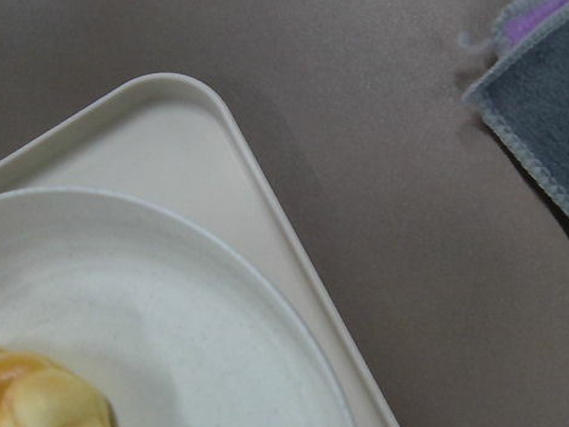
(1) How far is the point at (174, 86) from me, looking through this camera, in cm? Roughly is fine. Answer in JSON.
Solution: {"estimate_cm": 25}
(2) Can you tell how far the point at (254, 250) is from the camera, in cm? Roughly is fine. Answer in JSON.
Solution: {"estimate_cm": 24}
(3) Which is further into the scene, the point at (185, 373) or the point at (286, 189)? Answer in JSON.
Solution: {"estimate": "point at (286, 189)"}
(4) I want to know how far the point at (208, 271) is from the camera. Give it in cm. Roughly is fine. Answer in JSON.
Solution: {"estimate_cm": 19}
(5) Estimate the camera's range to the point at (346, 348). Give it in cm. Roughly is fine. Answer in JSON.
Solution: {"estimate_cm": 21}
(6) How much distance lies between the point at (346, 348) and the point at (174, 86), point to point, in cm? Roughly is fine. Answer in JSON.
Solution: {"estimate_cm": 13}
(7) Tell me the distance from the camera to the point at (490, 118). Give it in cm. Roughly is fine. Answer in JSON.
Solution: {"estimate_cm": 21}
